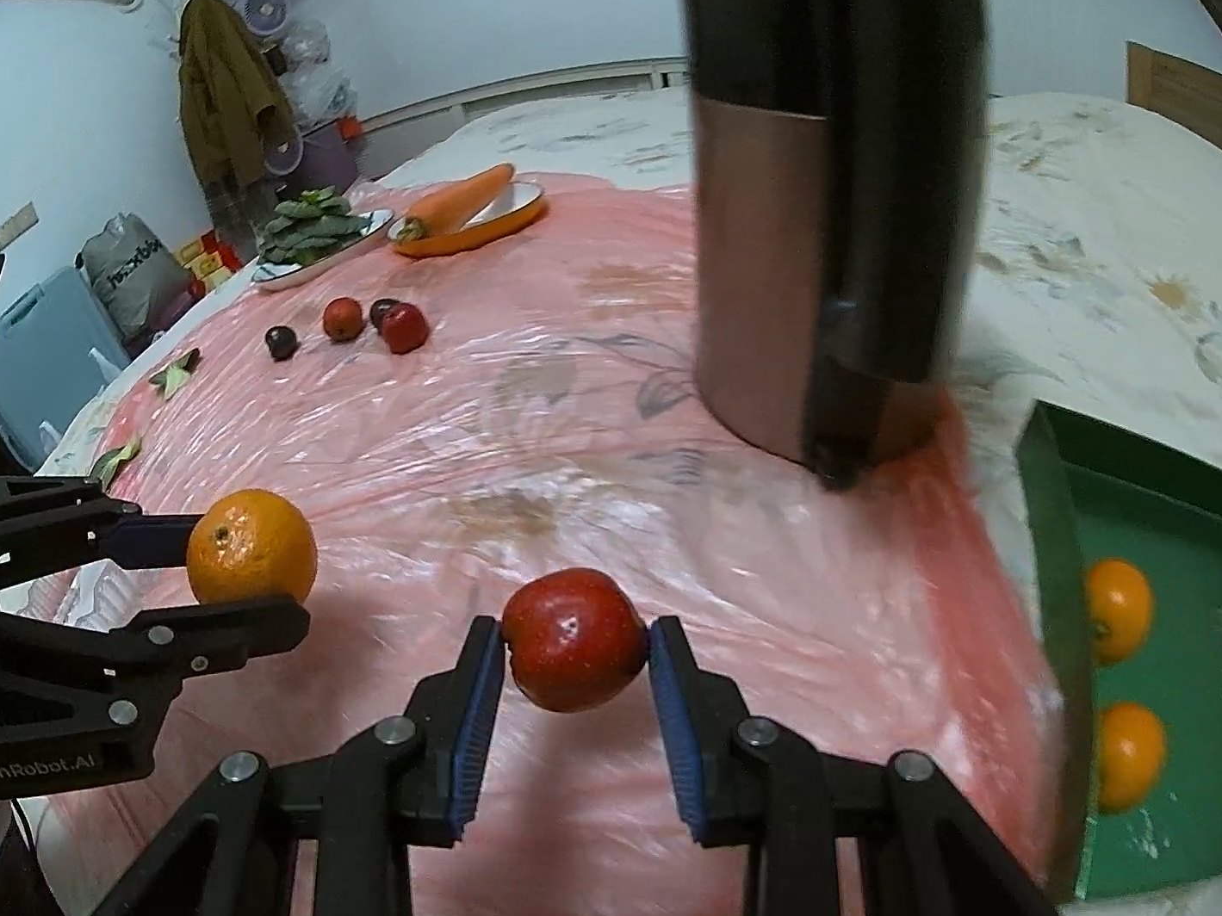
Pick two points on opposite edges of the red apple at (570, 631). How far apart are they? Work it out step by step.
Real size ≈ 3.2 cm
Endpoints: (547, 574), (600, 705)
Size in pixels = √((600 - 547)² + (705 - 574)²) = 141 px
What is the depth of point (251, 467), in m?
0.282
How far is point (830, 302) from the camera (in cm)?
16.9
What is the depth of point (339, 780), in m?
0.064
